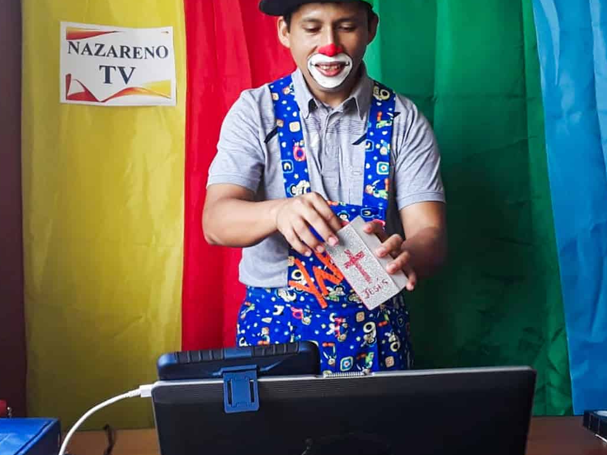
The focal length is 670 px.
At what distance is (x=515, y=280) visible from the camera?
5.65 feet

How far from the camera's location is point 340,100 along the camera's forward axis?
1.40 m

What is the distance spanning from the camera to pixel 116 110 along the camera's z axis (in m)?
1.68

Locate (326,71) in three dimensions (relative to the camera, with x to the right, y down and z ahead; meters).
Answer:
(0.04, -0.30, 1.30)

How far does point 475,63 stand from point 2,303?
53.7 inches

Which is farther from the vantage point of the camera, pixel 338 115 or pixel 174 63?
pixel 174 63

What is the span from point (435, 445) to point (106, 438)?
604 millimetres

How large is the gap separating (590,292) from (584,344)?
5.3 inches

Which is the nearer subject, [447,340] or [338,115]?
[338,115]

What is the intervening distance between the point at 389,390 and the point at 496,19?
131cm

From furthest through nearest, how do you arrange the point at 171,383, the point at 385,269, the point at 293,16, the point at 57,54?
the point at 57,54, the point at 293,16, the point at 385,269, the point at 171,383

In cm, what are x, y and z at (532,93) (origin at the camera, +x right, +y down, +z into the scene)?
(58, -34, 171)

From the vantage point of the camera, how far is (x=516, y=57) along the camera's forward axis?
1.70 meters

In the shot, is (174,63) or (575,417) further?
(174,63)

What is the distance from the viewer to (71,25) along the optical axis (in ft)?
5.40

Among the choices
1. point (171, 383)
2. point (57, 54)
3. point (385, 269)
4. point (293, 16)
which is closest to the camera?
point (171, 383)

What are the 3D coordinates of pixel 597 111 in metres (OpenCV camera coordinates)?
(0.74, -0.29, 1.69)

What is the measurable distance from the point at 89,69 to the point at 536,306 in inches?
50.6

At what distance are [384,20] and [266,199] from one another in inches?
23.6

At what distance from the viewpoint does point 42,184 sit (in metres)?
1.66

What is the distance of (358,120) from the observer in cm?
140

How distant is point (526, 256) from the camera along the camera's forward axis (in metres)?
1.72

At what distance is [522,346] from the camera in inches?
68.3
